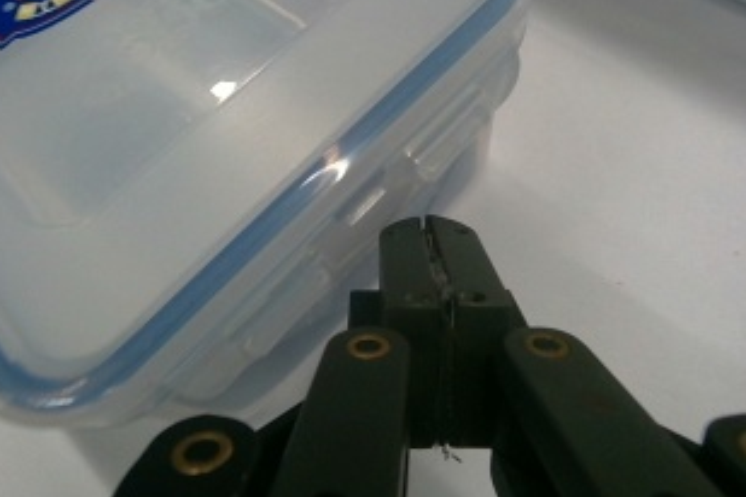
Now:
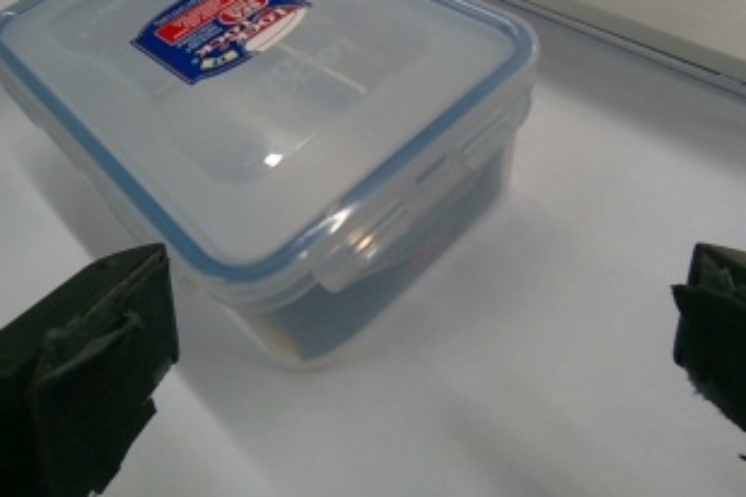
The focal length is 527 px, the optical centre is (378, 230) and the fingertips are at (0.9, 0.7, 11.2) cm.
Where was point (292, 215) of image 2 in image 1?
[142, 284]
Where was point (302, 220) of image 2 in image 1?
[156, 293]
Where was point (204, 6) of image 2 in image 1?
out of view
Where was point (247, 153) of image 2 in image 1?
[80, 174]
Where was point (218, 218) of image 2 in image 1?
[29, 291]
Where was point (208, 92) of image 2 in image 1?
[25, 64]
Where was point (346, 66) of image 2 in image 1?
[235, 16]
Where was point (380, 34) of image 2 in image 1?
out of view
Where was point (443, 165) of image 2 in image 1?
[378, 186]
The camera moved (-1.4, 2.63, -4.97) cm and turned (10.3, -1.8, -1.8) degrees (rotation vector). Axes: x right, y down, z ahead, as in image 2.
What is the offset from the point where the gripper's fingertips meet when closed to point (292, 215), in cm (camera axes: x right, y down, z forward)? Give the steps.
Match in image 1: (142, 284)
Lens distortion: small
Without the rotation = (142, 284) rotated by (-10.3, 1.8, 1.8) degrees = (151, 374)
Shift in y = 374 - 215 = 159 px
Pixels from centre = 374 - 230 = 144 px
Depth = (focal length · move down - pixels from centre · move ahead) / shift = (527 · 2.63 - 144 · (-4.97)) / 159 = (1386.01 - (-715.68)) / 159 = 2101.69 / 159 = 13.2 cm
Right of the camera = (x - centre x) · depth / focal length = (292 - 378) · 13.2 / 527 = -2.2 cm
Down from the camera = (y - centre y) · depth / focal length = (215 - 230) · 13.2 / 527 = -0.4 cm
From the fingertips = (right, down, depth) - fingertips = (-2.2, -0.4, 13.2) - (0.9, 0.7, 11.2) = (-3.1, -1.1, 2.0) cm
Would the fingertips close on that exact spot? no
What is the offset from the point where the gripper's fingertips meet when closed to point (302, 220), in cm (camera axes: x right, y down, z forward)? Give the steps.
Match in image 1: (156, 293)
Lens distortion: small
Without the rotation = (156, 293) rotated by (-10.3, 1.8, 1.8) degrees = (164, 384)
Shift in y = 384 - 220 = 164 px
Pixels from centre = 384 - 230 = 154 px
Depth = (focal length · move down - pixels from centre · move ahead) / shift = (527 · 2.63 - 154 · (-4.97)) / 164 = (1386.01 - (-765.38)) / 164 = 2151.39 / 164 = 13.1 cm
Right of the camera = (x - centre x) · depth / focal length = (302 - 378) · 13.1 / 527 = -1.9 cm
Down from the camera = (y - centre y) · depth / focal length = (220 - 230) · 13.1 / 527 = -0.2 cm
From the fingertips = (right, down, depth) - fingertips = (-1.9, -0.2, 13.1) - (0.9, 0.7, 11.2) = (-2.8, -0.9, 1.9) cm
Would the fingertips close on that exact spot? no
